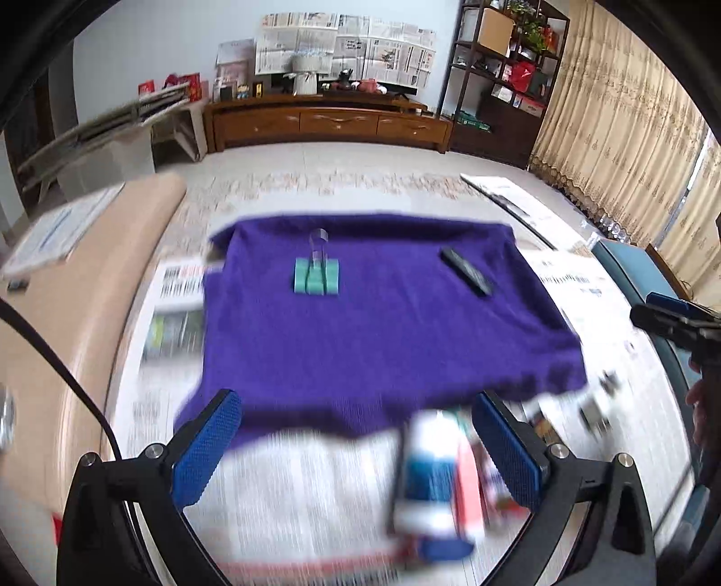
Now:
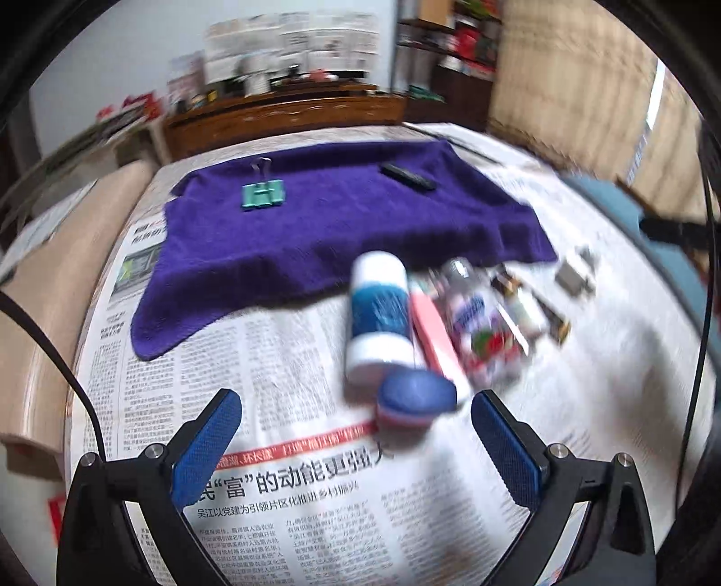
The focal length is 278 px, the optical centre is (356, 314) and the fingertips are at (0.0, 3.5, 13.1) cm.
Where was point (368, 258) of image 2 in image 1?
[428, 421]
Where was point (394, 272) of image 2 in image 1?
[450, 439]
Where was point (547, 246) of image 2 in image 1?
[582, 378]
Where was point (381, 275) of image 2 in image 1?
[437, 446]
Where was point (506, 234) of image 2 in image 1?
[552, 373]
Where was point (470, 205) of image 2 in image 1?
[524, 322]
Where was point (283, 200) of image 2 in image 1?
[339, 290]
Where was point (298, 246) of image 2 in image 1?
[365, 400]
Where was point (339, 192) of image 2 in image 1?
[398, 288]
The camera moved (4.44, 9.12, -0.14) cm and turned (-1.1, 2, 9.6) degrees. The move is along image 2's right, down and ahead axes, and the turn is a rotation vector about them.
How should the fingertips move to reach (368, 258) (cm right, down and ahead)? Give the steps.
Same point in image 1: (428, 421)
Lens distortion: small
Corrected for the turn = (428, 421) rotated by (1.1, -2, -9.6) degrees = (433, 402)
Parallax in y = 402 - 258 = 144 px
Pixels from centre = 402 - 314 = 88 px
Depth = (focal length * move down - pixels from centre * move ahead) / parallax = (278 * 9.12 - 88 * (-0.14)) / 144 = (2535.36 - (-12.32)) / 144 = 2547.68 / 144 = 17.7 cm
Right of the camera = (x - centre x) * depth / focal length = (368 - 356) * 17.7 / 278 = 0.8 cm
Down from the camera = (y - centre y) * depth / focal length = (258 - 314) * 17.7 / 278 = -3.6 cm
From the fingertips = (right, down, depth) - fingertips = (0.8, -3.6, 17.7) - (0.0, 3.5, 13.1) = (0.8, -7.1, 4.6) cm
Between the fingers? no
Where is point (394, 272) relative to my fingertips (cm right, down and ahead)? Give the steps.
Same point in image 1: (450, 439)
Lens distortion: too large to triangulate
Estimated depth ≈ 16.2 cm
Right of the camera = (x - centre x) * depth / focal length = (394 - 356) * 16.2 / 278 = 2.2 cm
Down from the camera = (y - centre y) * depth / focal length = (272 - 314) * 16.2 / 278 = -2.4 cm
From the fingertips = (right, down, depth) - fingertips = (2.2, -2.4, 16.2) - (0.0, 3.5, 13.1) = (2.2, -5.9, 3.1) cm
Between the fingers? no
